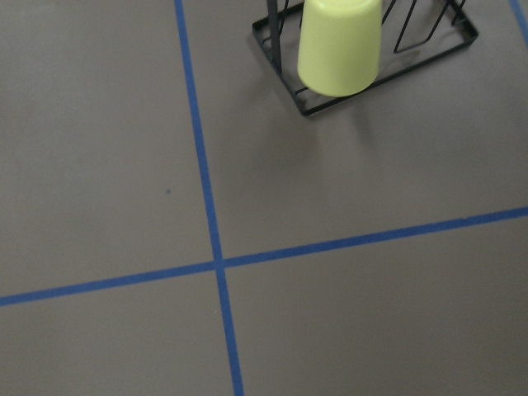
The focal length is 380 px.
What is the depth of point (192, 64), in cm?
46.2
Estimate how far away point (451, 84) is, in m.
0.442
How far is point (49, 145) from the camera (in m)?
0.453
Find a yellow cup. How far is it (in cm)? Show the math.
Position in the image: (340, 44)
Edge pixels: (299, 46), (380, 49)
Size in the image = √((380 − 299)² + (49 − 46)²) = 81 px
Physical size ≈ 6.9 cm
Depth = focal length × physical size / size in the image = 380 × 6.9 / 81 = 32.4 cm
